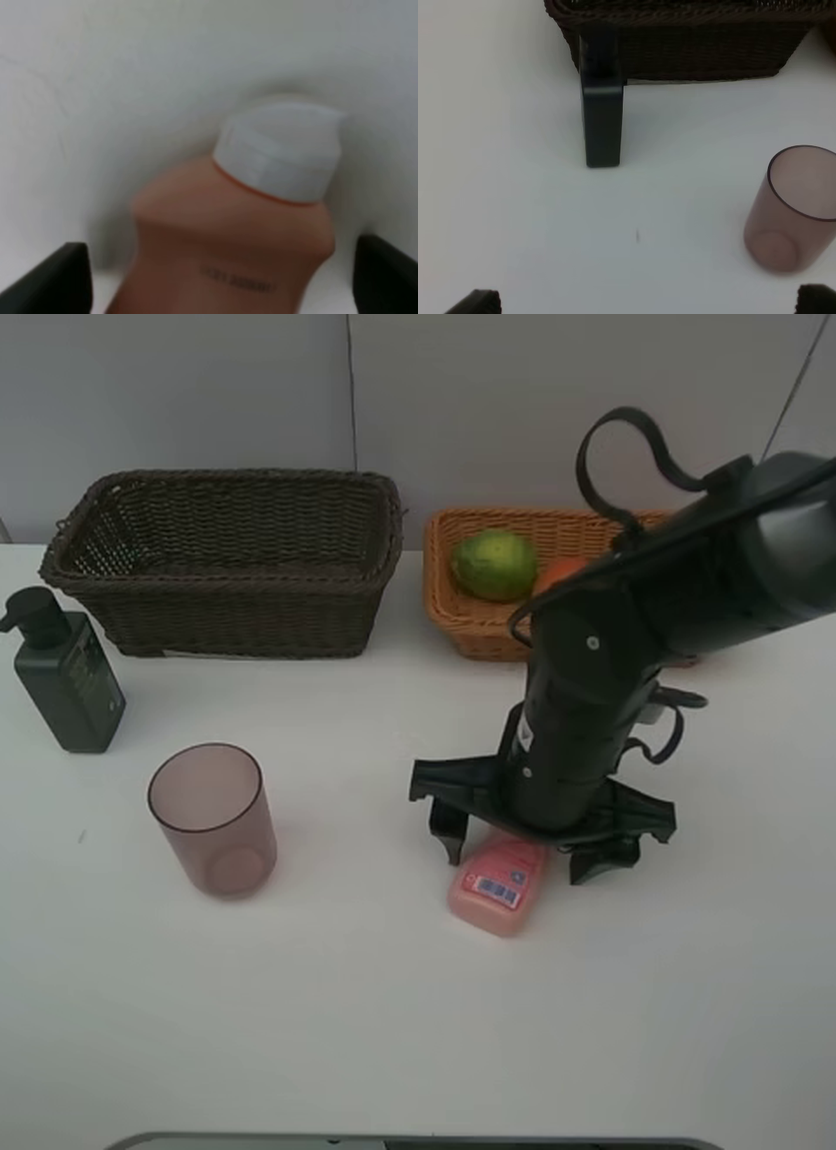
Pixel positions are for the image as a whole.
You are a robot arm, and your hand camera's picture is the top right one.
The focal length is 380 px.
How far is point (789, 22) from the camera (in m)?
0.419
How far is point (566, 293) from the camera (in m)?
0.333
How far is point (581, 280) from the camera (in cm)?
34.1
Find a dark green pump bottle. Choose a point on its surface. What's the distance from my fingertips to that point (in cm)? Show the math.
Where the fingertips would meet: pixel (648, 298), depth ≈ 11.7 cm
Dark green pump bottle: pixel (601, 108), depth ≈ 34.6 cm
Ahead = object depth - fingertip depth = 34.6 - 11.7 = 22.9 cm
Right of the fingertips ≈ -3.1 cm
Down from the fingertips ≈ -9.4 cm
Total distance = sqrt(ahead^2 + right^2 + down^2) = sqrt(22.9^2 + (-3.1)^2 + (-9.4)^2) = 24.9 cm
